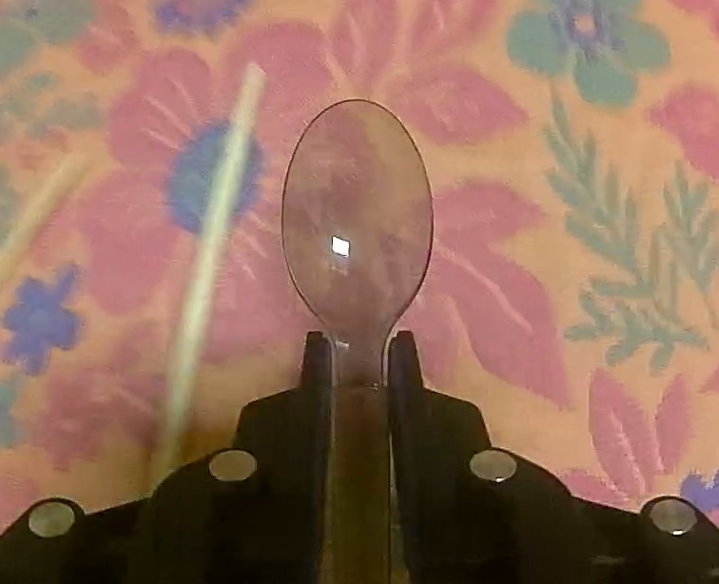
In the actual world, pixel <520, 104> is how far from pixel <553, 29> (centimetres)? -> 3 centimetres
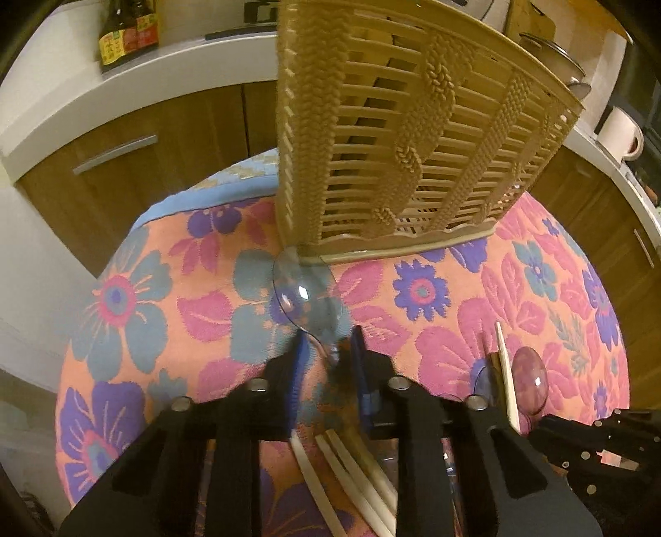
In the actual world, pixel <139, 267> is how far from pixel <471, 366> (centimetres)? -> 22 centimetres
